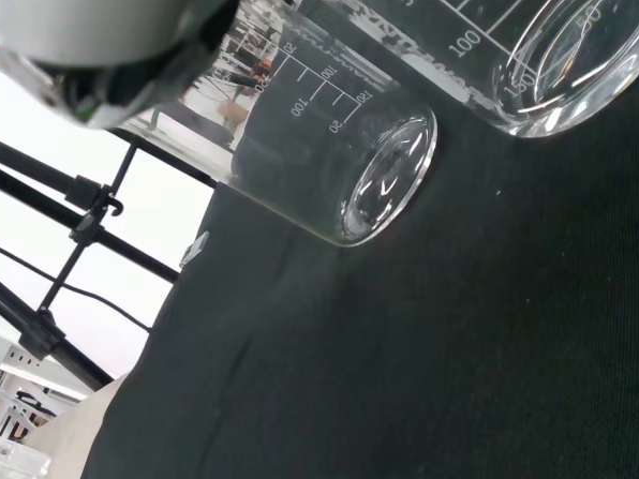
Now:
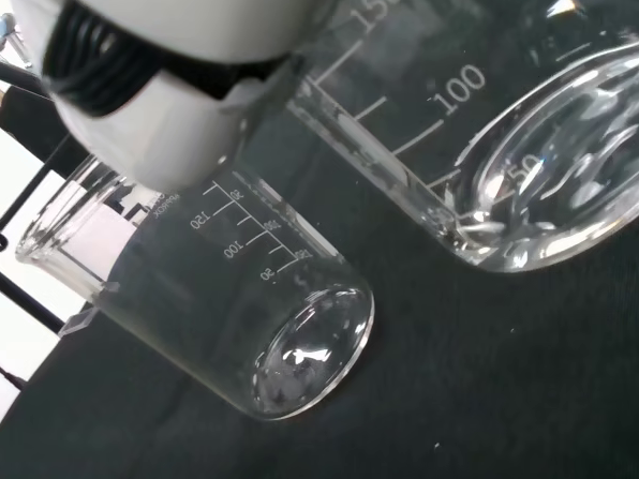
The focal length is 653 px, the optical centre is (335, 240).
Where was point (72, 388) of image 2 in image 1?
[197, 296]
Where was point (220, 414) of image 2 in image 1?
[317, 259]
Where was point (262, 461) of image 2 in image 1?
[355, 275]
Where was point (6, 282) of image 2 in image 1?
[133, 249]
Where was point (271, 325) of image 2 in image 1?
[350, 171]
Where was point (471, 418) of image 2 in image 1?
[526, 166]
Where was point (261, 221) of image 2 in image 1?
[318, 71]
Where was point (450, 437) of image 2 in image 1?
[510, 187]
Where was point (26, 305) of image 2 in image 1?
[154, 268]
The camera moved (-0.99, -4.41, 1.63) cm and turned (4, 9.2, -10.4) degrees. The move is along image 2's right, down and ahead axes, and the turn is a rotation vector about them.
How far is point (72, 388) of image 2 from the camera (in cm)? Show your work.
In image 1: (197, 296)
Lens distortion: small
Corrected for the turn = (197, 296) rotated by (-4, -9.2, 10.4) degrees = (69, 309)
Shift in y = 309 - 388 = -79 px
Pixels from centre = 309 - 240 = 69 px
Depth = (focal length * move down - pixels from centre * move ahead) / shift = (653 * (-4.41) - 69 * 1.63) / (-79) = (-2879.73 - 112.47) / (-79) = -2992.2 / (-79) = 37.9 cm
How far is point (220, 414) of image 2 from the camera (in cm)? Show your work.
In image 1: (317, 259)
Lens distortion: small
Corrected for the turn = (317, 259) rotated by (-4, -9.2, 10.4) degrees = (203, 292)
Shift in y = 292 - 414 = -122 px
Pixels from centre = 292 - 240 = 52 px
Depth = (focal length * move down - pixels from centre * move ahead) / shift = (653 * (-4.41) - 52 * 1.63) / (-122) = (-2879.73 - 84.76) / (-122) = -2964.49 / (-122) = 24.3 cm
